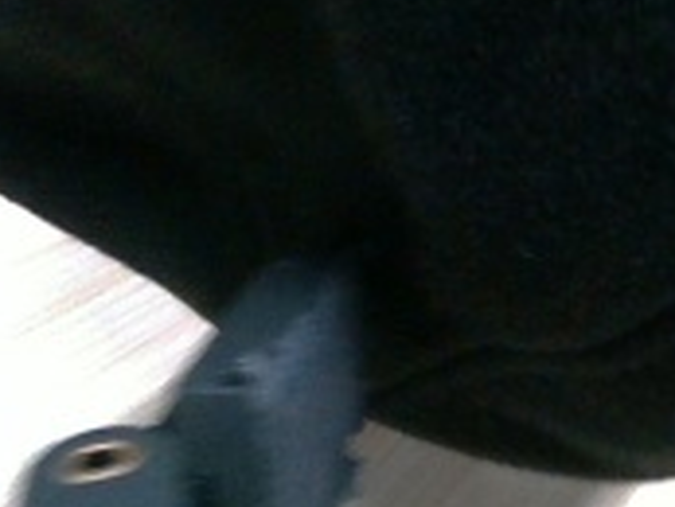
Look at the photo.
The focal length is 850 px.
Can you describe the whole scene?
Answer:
A black item that looks like fabric fills most of the view, with a pale, streaked surface visible beneath it. At the bottom left, a dark blue-grey gripper part reaches toward the item, and a metal-rimmed hole can be seen on it.
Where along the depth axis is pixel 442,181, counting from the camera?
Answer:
Around 0.096 m.
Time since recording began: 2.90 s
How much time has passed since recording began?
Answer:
2.90 s
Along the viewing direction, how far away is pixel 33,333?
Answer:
That's 0.273 m.
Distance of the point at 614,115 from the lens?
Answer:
The point at 614,115 sits about 0.083 m away.
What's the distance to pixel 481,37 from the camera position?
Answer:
Roughly 0.087 m.
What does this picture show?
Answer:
A blurry close-up of a large black, soft-looking item, with a dark blue-grey gripper part in front of it at the bottom.
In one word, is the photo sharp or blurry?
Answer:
Blurry
